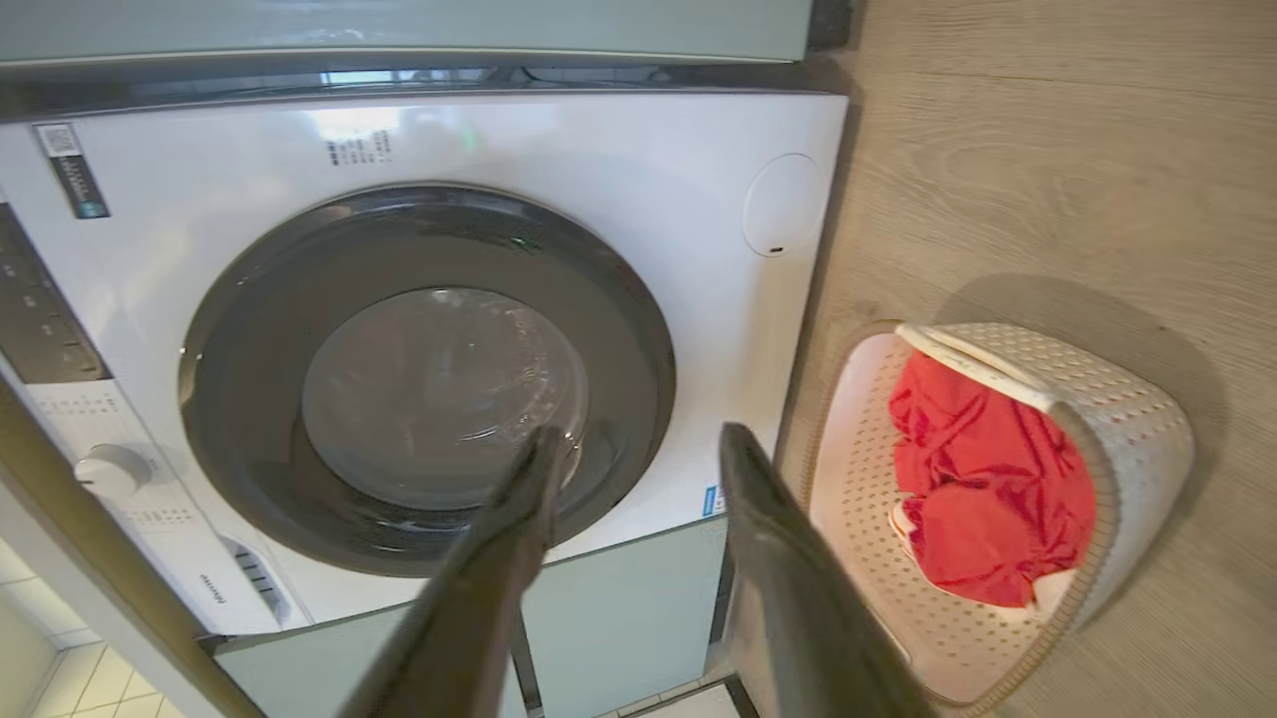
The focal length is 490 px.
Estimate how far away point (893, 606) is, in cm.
45.8
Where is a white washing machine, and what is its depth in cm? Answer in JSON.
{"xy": [339, 285], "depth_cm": 42.5}
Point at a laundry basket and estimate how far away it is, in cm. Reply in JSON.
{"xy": [973, 651], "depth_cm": 40.8}
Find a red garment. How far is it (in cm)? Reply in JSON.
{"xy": [991, 470], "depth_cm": 39.3}
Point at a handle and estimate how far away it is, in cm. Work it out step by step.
Position in the image: (946, 347)
Endpoints: (900, 324), (1056, 402)
Apparent span = √((1056 − 900)² + (402 − 324)²) = 174 px
True span ≈ 10.6 cm
Depth = focal length × true span ÷ apparent span = 490 × 10.6 ÷ 174 = 29.9 cm
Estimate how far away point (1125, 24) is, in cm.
31.3
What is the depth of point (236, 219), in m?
0.396
